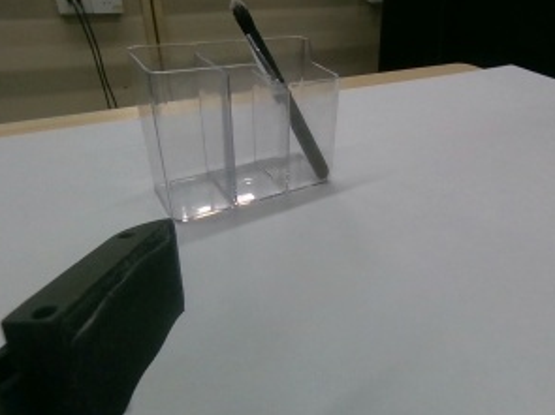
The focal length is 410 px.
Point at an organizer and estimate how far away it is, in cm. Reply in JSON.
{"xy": [221, 115], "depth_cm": 24.8}
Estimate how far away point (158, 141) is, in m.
0.239
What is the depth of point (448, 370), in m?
0.194
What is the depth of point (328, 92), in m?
0.285
